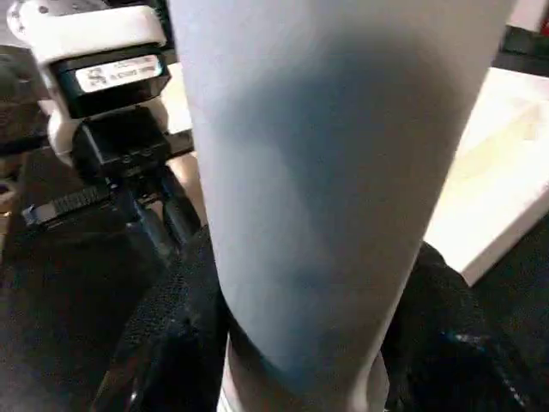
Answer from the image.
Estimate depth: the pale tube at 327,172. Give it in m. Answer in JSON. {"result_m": 0.048}
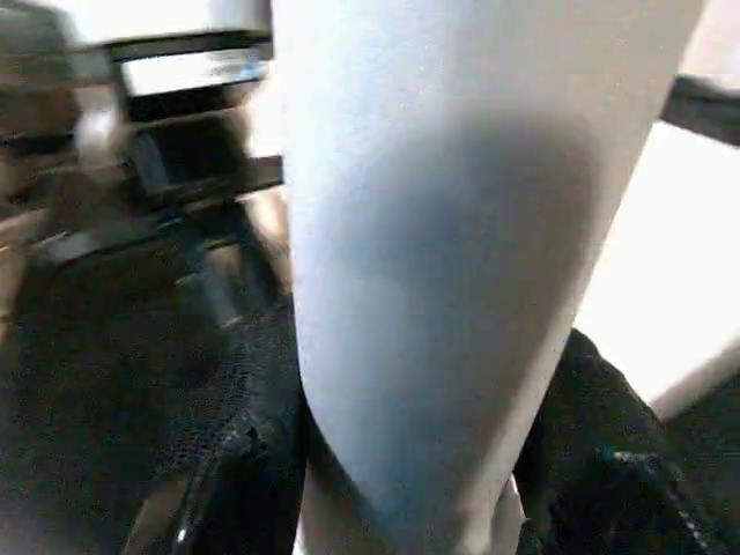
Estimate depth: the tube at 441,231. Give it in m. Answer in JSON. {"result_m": 0.048}
